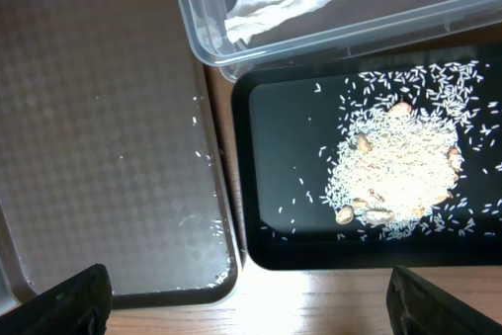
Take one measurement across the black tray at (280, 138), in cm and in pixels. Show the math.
True span ≈ 20.0 cm
Opposite edges: (396, 56), (418, 265)
Span in pixels = √((418 - 396)² + (265 - 56)²) = 210 px
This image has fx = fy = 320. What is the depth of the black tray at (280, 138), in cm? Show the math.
Distance = focal length · true span / span in pixels = 320 · 20.0 / 210 = 30.5 cm
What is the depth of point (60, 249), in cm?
38.6
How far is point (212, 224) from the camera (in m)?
0.350
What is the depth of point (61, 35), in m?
0.331
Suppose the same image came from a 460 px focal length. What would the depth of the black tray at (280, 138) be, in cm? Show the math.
Distance = focal length · true span / span in pixels = 460 · 20.0 / 210 = 43.8 cm
